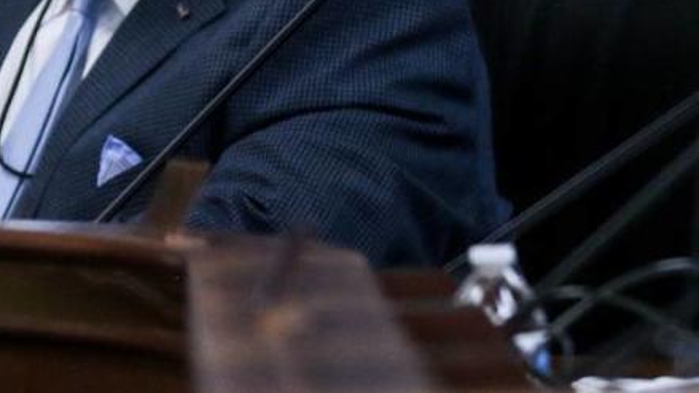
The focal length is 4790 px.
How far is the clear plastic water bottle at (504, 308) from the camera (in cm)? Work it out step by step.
Edge pixels: (480, 243), (538, 376)
Physical size ≈ 8.2 cm
Size in pixels = √((538 − 480)² + (376 − 243)²) = 145 px
Distance = focal length × physical size / size in pixels = 4790 × 8.2 / 145 = 270.9 cm
